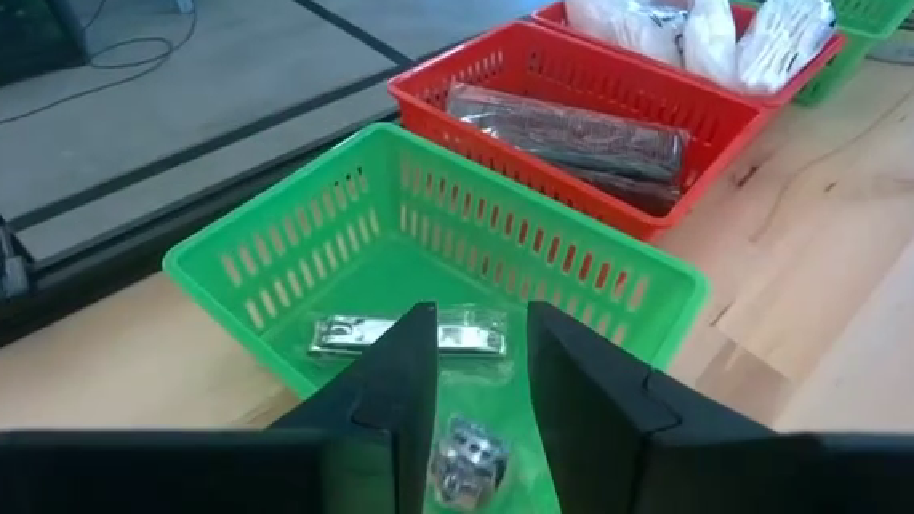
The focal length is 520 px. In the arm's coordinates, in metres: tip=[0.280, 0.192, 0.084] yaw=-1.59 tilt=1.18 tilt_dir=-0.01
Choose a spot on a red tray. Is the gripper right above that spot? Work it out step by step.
Red tray: at (525, 60)
Where the gripper would land: (477, 499)
Offset right in the image ≈ 0.038 m
Offset up in the image ≈ 0.240 m
Image right, in the arm's axes = (cos(yaw), sin(yaw)) = (cos(-1.59), sin(-1.59)) = (-0.019, -1.000)
Image up, in the arm's axes = (-sin(yaw), cos(yaw)) = (1.000, -0.019)
Move = offset right * image right + offset up * image up = 0.038 * (-0.019, -1.000) + 0.240 * (1.000, -0.019) = (0.239, -0.043) m
New position = tip + move = (0.280, 0.192) + (0.239, -0.043) = (0.519, 0.149) m
Length of the move = sqrt(0.239^2 + (-0.043)^2) = 0.243 m
Lined up (within 0.02 m)? 0.243 >= 0.02, so no
